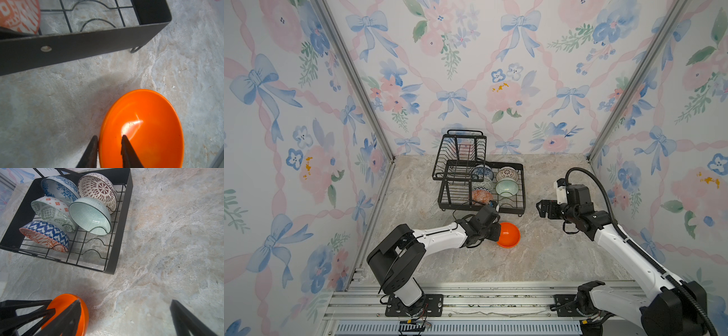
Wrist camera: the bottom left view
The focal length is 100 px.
The gripper's vertical error to the dish rack seen at (x=123, y=224), expressed in its own frame, is 0.03 metres up.
Ignoring sideways offset, the dish rack seen at (x=123, y=224) is ahead of the fingertips along the tool axis by 0.22 metres.
Measured against the claw, the plain orange bowl seen at (x=63, y=302) lies left.
The plain orange bowl seen at (x=63, y=302) lies ahead of the gripper tips, along the gripper axis, by 0.10 metres.
